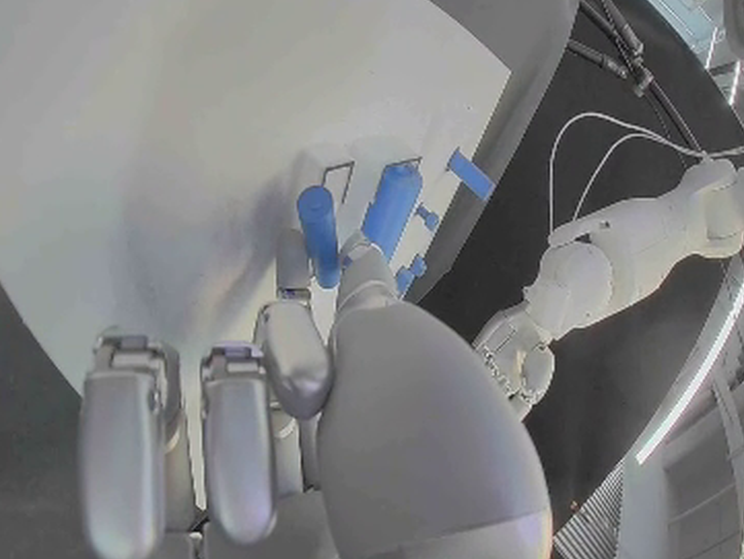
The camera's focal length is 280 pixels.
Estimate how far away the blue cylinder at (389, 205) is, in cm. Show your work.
Actual size ~ 2.2 cm
Edges: (373, 199), (412, 215)
Size in the image = sqrt((412 - 373)**2 + (215 - 199)**2) = 42 px
Distance from the camera = focal length * actual size / size in the image = 280 * 2.2 / 42 = 14.7 cm
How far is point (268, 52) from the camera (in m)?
0.068
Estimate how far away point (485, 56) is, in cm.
16.5
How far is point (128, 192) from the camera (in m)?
0.060
